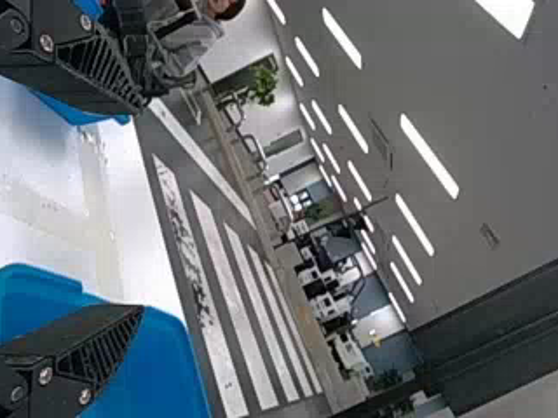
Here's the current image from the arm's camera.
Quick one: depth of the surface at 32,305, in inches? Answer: roughly 9.9 in
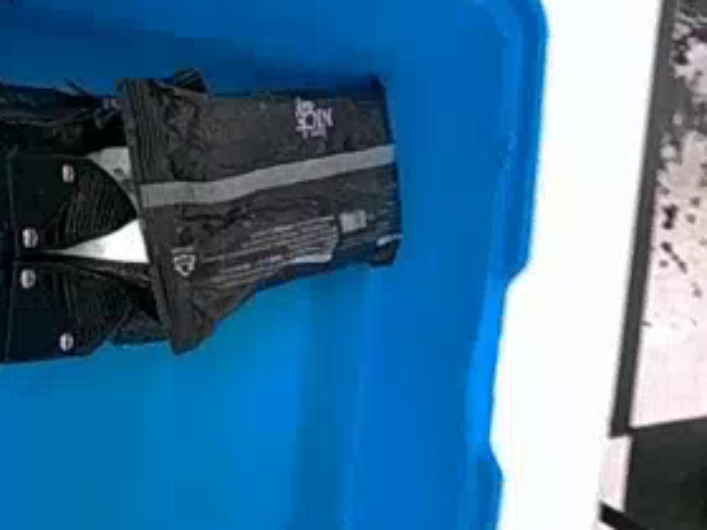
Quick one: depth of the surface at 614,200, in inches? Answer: roughly 14.6 in
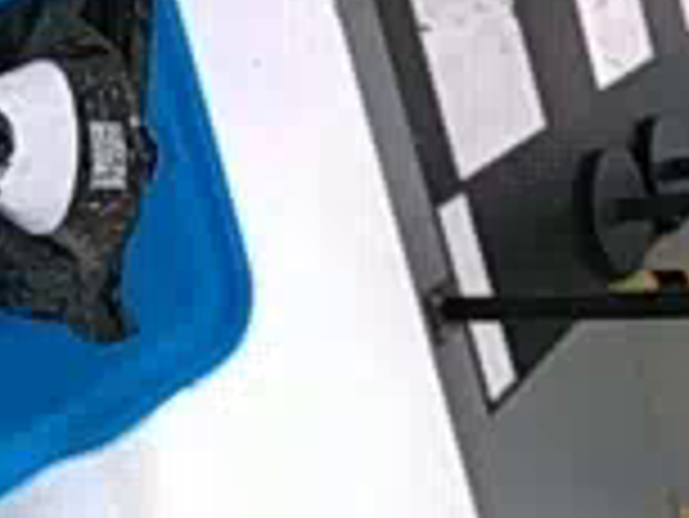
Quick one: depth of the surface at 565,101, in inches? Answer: roughly 93.2 in
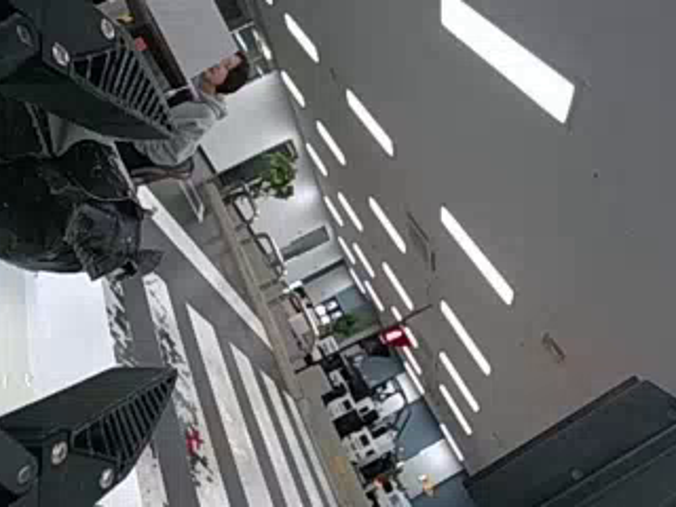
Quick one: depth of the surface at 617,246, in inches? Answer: roughly 107.8 in
